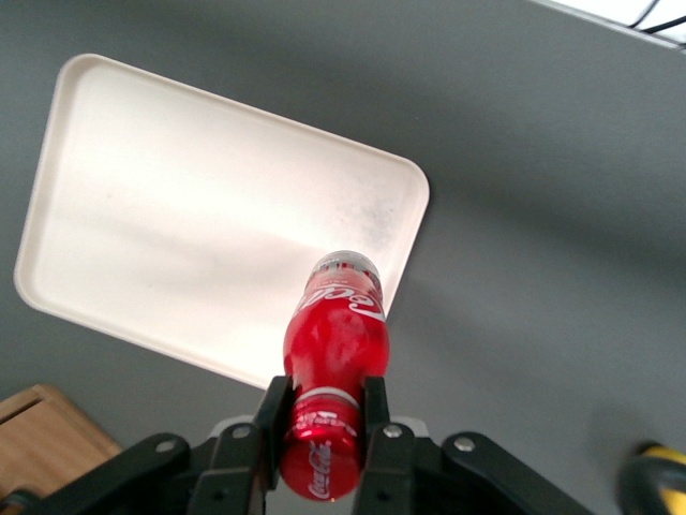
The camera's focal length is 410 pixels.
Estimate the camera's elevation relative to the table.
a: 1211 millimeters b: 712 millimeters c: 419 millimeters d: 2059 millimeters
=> c
